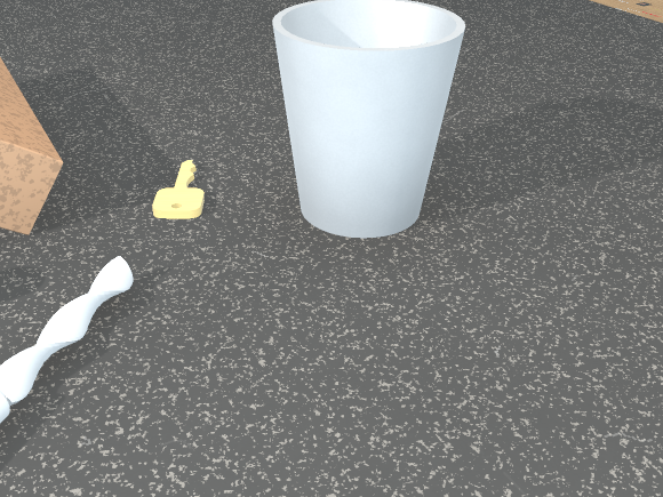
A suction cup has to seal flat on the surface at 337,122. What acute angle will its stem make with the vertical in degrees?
82°

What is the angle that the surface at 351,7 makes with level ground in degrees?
82°

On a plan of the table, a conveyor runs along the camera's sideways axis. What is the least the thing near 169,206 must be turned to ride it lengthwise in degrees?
88°

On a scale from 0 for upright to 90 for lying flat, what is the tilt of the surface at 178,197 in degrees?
90°

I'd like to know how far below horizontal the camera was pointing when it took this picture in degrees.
32°

